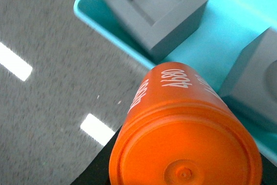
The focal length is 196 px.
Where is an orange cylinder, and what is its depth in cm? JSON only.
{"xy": [187, 158], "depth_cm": 5.8}
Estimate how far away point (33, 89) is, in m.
0.311
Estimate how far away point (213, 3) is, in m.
0.304
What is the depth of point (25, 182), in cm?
28.8
